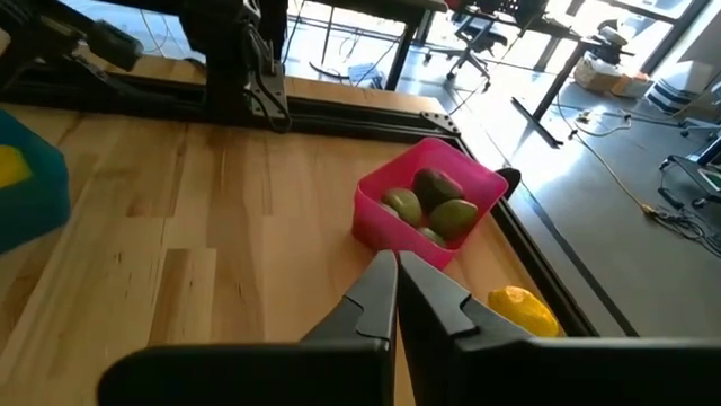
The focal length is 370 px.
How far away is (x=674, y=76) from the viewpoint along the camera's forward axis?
4.345 meters

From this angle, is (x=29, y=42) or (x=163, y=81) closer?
(x=29, y=42)

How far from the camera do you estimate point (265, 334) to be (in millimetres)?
309

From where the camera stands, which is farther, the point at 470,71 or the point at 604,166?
the point at 470,71

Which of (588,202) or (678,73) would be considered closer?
(588,202)

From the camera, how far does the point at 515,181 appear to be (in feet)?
1.845

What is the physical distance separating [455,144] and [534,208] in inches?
71.51

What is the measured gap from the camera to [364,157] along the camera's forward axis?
544mm

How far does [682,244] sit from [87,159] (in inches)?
120.06

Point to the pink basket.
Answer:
(376, 203)

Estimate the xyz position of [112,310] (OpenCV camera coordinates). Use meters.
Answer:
(-0.204, 0.085, 0.289)

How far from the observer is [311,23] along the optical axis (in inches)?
128.67

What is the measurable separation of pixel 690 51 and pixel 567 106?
207.8cm

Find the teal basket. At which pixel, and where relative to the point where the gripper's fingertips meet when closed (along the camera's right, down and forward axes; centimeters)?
(29, 186), offset (-27.6, -3.2, 17.6)

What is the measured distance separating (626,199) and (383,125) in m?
2.699

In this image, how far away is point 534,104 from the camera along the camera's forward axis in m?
3.384

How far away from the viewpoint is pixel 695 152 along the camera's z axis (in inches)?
143.92

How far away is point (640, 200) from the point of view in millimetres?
2635

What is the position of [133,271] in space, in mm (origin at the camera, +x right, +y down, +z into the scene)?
(-205, 59, 319)
